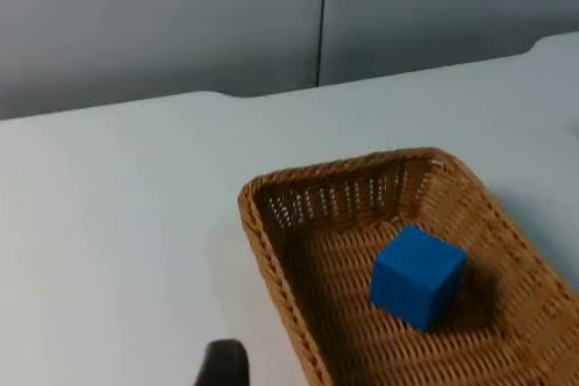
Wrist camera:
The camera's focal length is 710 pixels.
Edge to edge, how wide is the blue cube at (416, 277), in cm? Something like 7 cm.
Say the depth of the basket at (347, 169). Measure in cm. Its depth is about 62 cm.
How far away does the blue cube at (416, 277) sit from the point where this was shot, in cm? Maybe 52 cm.
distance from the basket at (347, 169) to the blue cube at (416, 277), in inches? ~5 in
